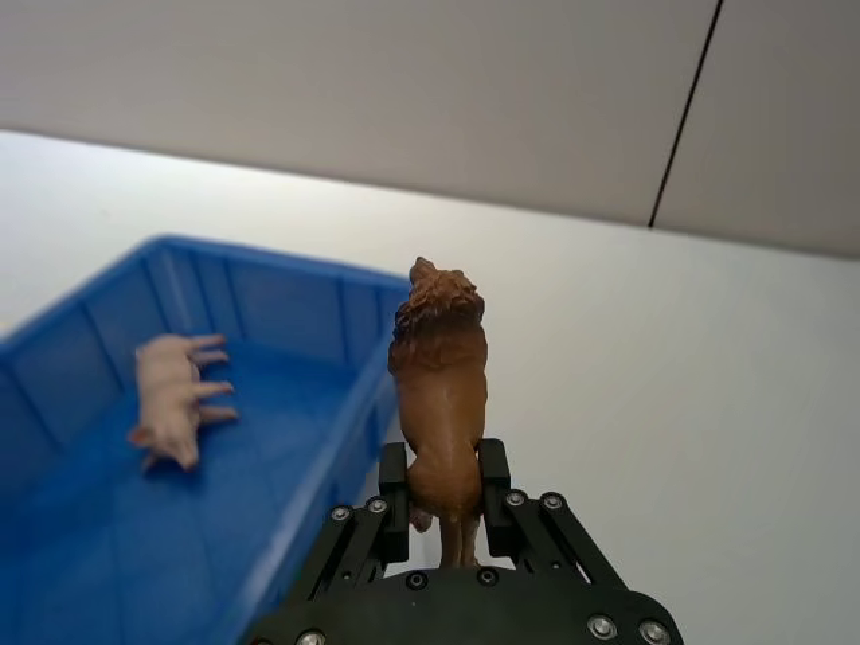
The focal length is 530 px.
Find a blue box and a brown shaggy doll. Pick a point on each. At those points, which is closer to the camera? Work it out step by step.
Blue box: pixel (269, 301), depth ≈ 32.5 cm
Brown shaggy doll: pixel (438, 378), depth ≈ 16.9 cm
Depths: 16.9 < 32.5
Closer to the camera: brown shaggy doll
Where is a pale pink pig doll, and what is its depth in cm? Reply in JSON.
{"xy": [175, 402], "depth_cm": 28.1}
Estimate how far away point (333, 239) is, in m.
0.473
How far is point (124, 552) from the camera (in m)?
0.242
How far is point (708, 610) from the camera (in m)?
0.233
